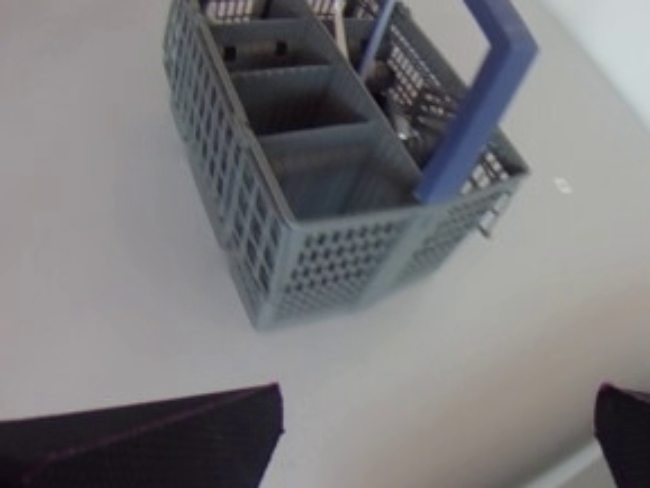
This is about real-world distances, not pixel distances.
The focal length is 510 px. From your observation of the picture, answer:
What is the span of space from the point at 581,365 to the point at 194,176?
0.318m

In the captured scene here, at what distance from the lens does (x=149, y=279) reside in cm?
30.7

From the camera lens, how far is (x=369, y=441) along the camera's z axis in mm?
284

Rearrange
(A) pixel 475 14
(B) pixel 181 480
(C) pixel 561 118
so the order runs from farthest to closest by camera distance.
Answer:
(C) pixel 561 118
(A) pixel 475 14
(B) pixel 181 480

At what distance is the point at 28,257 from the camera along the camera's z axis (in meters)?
0.291

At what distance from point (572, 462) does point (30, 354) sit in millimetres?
322

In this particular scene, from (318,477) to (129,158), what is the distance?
0.823 ft

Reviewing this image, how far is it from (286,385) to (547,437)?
0.597ft

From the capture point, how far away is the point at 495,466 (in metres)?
0.290

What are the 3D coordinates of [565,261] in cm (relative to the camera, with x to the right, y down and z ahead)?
(20.8, 1.5, 41.1)

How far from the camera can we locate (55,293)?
0.933 feet

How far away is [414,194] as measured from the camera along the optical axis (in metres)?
0.236

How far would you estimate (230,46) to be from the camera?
0.306 meters

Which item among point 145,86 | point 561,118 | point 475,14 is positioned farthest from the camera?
point 561,118

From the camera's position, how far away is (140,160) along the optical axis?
1.162ft

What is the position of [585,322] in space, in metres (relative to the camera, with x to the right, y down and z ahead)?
(0.212, 0.065, 0.377)

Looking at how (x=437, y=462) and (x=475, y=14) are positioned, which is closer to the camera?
(x=475, y=14)

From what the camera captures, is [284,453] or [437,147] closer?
[437,147]

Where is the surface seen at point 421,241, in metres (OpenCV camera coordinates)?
(0.053, -0.001, 0.280)

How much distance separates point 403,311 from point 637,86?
1.846 feet

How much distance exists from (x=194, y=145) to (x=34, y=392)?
0.176 metres

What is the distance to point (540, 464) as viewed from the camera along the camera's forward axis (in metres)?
0.297

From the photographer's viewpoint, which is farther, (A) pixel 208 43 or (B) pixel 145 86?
(B) pixel 145 86
